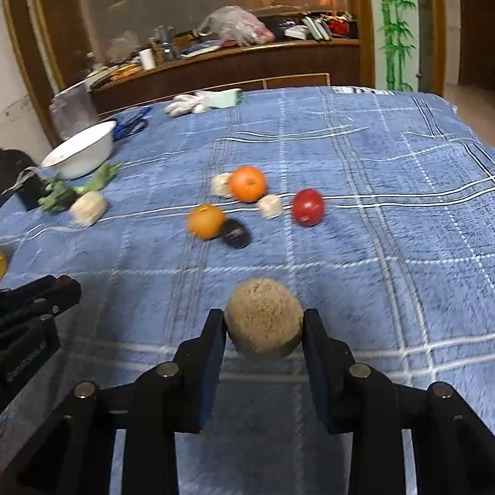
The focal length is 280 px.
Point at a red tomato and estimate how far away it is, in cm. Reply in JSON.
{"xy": [306, 201], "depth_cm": 22.3}
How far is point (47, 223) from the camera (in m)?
0.316
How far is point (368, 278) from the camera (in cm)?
18.9
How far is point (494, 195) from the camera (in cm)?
20.4
